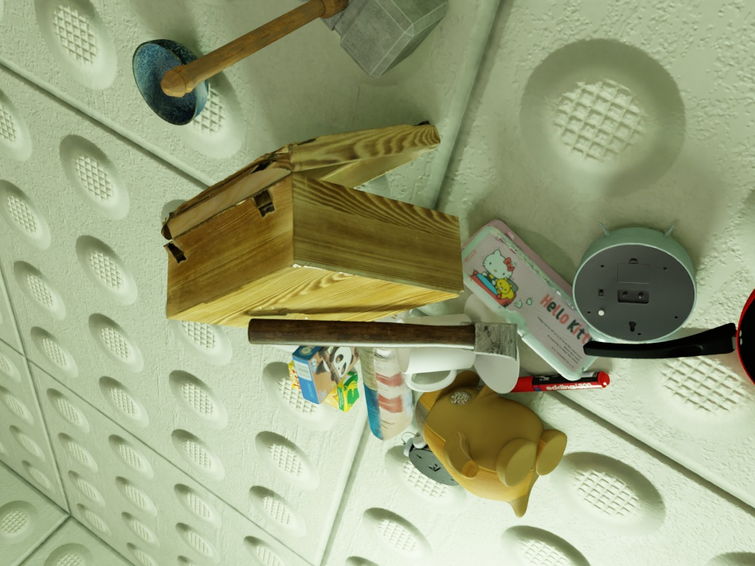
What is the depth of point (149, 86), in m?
0.94
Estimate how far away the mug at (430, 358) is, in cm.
96.8
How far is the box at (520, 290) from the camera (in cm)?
84.8
